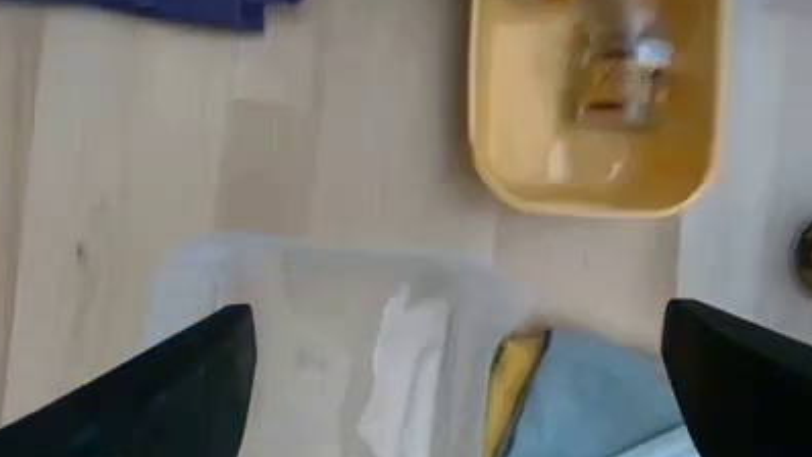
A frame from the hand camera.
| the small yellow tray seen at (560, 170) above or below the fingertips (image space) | Above |
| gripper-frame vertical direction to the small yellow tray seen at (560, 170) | Down |
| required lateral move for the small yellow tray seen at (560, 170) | Right |
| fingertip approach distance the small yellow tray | 228 millimetres |
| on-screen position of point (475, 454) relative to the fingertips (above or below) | Below |
